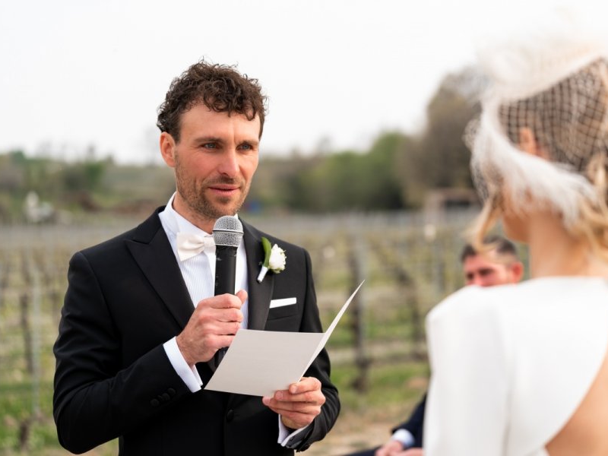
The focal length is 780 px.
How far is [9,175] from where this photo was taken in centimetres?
5570

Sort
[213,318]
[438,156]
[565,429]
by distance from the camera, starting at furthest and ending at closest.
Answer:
1. [438,156]
2. [213,318]
3. [565,429]

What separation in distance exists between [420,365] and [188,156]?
958cm

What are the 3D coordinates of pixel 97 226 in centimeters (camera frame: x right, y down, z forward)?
(-637, -6, 2414)

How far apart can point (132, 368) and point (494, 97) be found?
1399mm

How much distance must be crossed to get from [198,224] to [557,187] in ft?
5.10

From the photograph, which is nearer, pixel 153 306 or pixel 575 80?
pixel 575 80

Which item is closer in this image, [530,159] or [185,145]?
[530,159]

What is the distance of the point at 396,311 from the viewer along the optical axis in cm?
1396

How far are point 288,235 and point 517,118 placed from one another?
1838cm

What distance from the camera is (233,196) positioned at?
2634 millimetres

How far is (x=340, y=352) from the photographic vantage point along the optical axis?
11.5 m

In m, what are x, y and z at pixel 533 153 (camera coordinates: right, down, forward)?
(0.42, -0.13, 1.41)

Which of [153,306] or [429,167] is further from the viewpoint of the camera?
[429,167]

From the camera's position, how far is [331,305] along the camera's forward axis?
1242cm

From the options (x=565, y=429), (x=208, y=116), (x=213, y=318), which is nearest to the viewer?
(x=565, y=429)

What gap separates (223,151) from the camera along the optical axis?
2635 millimetres

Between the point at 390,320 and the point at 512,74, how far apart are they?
41.7 ft

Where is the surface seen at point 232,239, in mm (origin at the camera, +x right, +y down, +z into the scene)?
(-218, 36, 2368)

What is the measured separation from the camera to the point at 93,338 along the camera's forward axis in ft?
7.96

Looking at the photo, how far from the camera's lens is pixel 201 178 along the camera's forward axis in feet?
8.59

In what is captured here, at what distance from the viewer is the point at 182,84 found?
269cm

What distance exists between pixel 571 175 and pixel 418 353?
10872 millimetres
